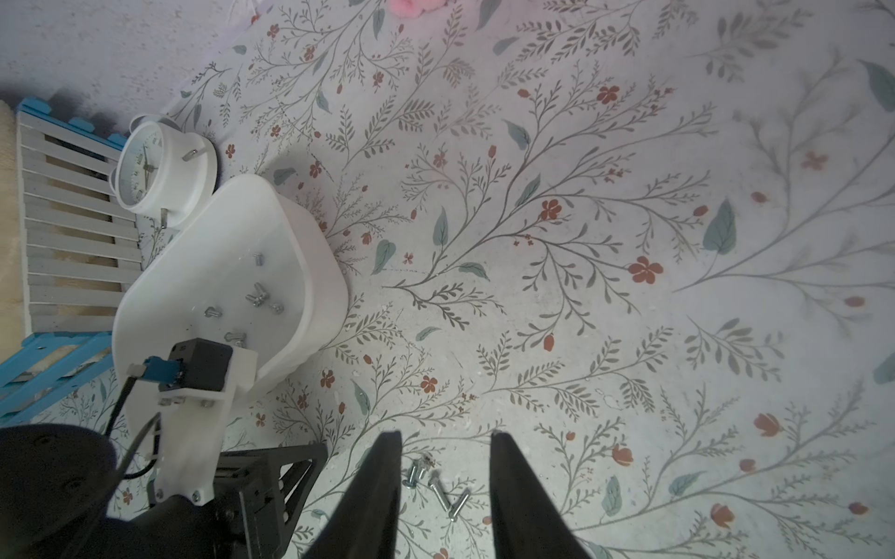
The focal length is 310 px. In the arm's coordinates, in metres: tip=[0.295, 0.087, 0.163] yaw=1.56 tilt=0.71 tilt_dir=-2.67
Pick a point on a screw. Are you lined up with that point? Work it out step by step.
Screw: pixel (464, 495)
Going straight down, the gripper lands at: (520, 376)
Offset right in the image ~ -0.044 m
Offset up in the image ~ -0.084 m
Image right, in the arm's axes = (cos(yaw), sin(yaw)) = (cos(1.56), sin(1.56)) = (0.011, 1.000)
Image up, in the arm's axes = (-sin(yaw), cos(yaw)) = (-1.000, 0.011)
Move = offset right * image right + offset up * image up = -0.044 * (0.011, 1.000) + (-0.084) * (-1.000, 0.011) = (0.084, -0.045) m
Target = tip + move = (0.295, 0.087) + (0.084, -0.045) = (0.379, 0.042) m
Distance to move = sqrt(0.084**2 + (-0.045)**2) = 0.095 m
Lined up (within 0.02 m)? 0.095 >= 0.02, so no
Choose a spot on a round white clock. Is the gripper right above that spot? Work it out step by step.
Round white clock: pixel (163, 177)
Going straight down, the gripper lands at: (520, 376)
Offset right in the image ~ -0.367 m
Offset up in the image ~ 0.179 m
Image right, in the arm's axes = (cos(yaw), sin(yaw)) = (cos(1.56), sin(1.56)) = (0.011, 1.000)
Image up, in the arm's axes = (-sin(yaw), cos(yaw)) = (-1.000, 0.011)
Move = offset right * image right + offset up * image up = -0.367 * (0.011, 1.000) + 0.179 * (-1.000, 0.011) = (-0.183, -0.365) m
Target = tip + move = (0.295, 0.087) + (-0.183, -0.365) = (0.112, -0.278) m
Distance to move = sqrt((-0.183)**2 + (-0.365)**2) = 0.408 m
Lined up (within 0.02 m)? 0.408 >= 0.02, so no
